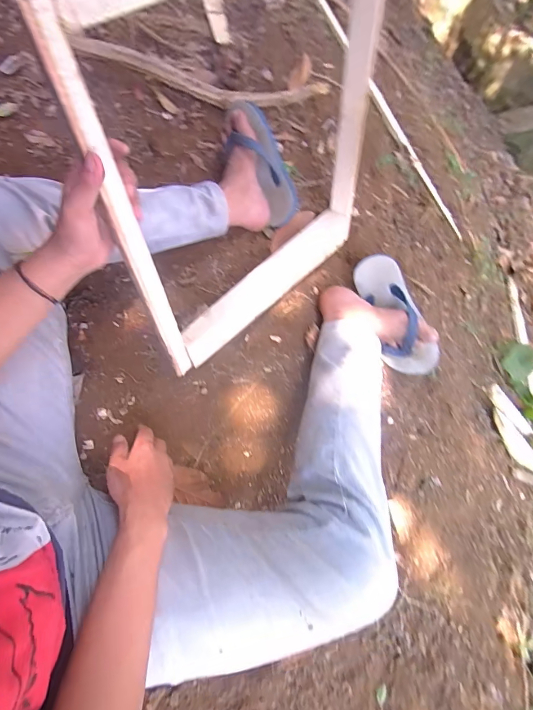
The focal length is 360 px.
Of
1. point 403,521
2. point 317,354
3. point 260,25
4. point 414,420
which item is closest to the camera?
point 317,354

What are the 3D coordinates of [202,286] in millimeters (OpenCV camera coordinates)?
(-118, -127, 622)

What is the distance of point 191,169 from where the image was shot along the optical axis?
2.291 ft

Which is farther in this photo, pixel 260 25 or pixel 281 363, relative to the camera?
pixel 260 25

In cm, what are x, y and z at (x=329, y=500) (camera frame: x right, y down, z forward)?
(7.1, 17.2, 45.5)

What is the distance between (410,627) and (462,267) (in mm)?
978

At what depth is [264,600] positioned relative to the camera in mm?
385

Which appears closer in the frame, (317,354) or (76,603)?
(76,603)

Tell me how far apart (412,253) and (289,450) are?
582mm

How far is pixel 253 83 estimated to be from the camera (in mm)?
803

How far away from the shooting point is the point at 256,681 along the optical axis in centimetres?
52.6

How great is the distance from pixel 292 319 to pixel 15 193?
46.1 centimetres

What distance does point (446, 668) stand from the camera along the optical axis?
681 mm

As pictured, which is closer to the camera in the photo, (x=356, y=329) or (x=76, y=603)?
(x=76, y=603)

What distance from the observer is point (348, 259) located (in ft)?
2.53

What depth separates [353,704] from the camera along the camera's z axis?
0.59 m

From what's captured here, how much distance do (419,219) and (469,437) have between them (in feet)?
1.98

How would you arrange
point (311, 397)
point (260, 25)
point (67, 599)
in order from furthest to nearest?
point (260, 25), point (311, 397), point (67, 599)

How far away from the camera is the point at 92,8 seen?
0.24 m

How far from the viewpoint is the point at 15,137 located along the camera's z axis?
0.58m

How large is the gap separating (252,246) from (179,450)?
0.39m

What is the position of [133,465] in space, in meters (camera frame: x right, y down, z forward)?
(-0.161, 0.129, 0.415)

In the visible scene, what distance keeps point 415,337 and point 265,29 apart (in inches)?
32.78
